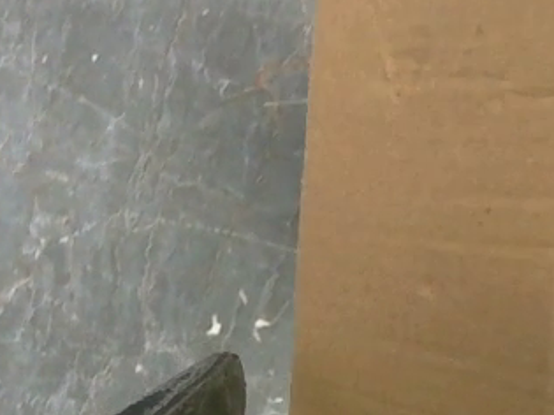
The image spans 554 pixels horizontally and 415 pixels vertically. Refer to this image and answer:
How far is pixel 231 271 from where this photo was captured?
0.42 meters

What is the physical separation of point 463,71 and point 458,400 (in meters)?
0.06

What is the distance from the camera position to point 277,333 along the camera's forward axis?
415mm

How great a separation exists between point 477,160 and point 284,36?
303mm

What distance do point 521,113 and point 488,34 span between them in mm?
15

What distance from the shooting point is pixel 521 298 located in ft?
0.39

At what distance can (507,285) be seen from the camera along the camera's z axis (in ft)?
0.40

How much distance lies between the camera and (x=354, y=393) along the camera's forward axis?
0.480 feet

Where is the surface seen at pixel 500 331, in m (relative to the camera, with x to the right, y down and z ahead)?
(0.037, 0.021, 0.123)

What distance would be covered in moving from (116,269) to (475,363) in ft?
1.07

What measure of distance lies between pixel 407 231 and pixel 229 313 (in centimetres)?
29.0

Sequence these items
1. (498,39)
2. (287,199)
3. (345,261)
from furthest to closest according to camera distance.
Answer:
1. (287,199)
2. (345,261)
3. (498,39)

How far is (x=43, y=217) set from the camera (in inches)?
17.26

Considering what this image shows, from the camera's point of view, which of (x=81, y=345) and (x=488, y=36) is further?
(x=81, y=345)

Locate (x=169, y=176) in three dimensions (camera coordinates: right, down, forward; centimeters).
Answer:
(-5.3, -1.5, 42.7)

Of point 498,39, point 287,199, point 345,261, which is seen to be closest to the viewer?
point 498,39

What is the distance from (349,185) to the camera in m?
0.15

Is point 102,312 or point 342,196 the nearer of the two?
point 342,196

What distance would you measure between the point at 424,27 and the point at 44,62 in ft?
1.11

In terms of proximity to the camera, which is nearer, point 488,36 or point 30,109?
point 488,36

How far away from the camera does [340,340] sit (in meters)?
0.15

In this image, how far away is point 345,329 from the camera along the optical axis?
0.15m

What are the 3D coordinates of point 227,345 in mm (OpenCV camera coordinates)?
(-24, 75, 419)
